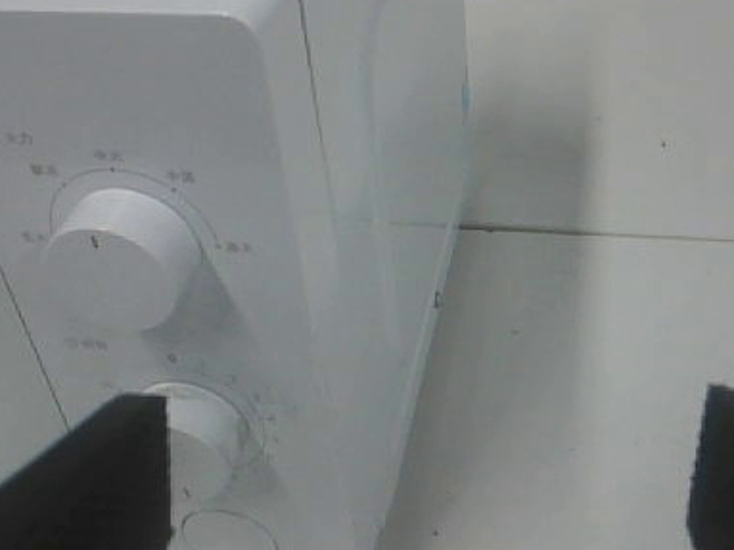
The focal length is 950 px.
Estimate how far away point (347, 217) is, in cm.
31.5
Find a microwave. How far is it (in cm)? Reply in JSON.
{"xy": [144, 33], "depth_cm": 22.8}
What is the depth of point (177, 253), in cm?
25.4
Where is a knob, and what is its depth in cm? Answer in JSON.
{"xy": [121, 259], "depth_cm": 24.7}
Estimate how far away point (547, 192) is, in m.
0.593
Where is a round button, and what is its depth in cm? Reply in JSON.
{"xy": [225, 537], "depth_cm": 34.2}
